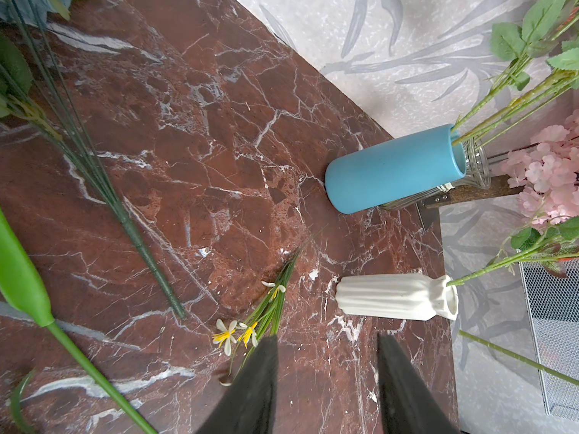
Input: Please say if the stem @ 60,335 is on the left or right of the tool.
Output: Left
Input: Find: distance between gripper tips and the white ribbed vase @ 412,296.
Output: 28.1 cm
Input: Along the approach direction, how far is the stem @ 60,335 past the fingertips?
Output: 7.1 cm
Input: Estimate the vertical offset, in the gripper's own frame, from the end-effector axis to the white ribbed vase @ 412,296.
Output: Down by 17.1 cm
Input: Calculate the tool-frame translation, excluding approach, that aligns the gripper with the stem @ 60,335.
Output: Left by 20.6 cm, down by 8.6 cm
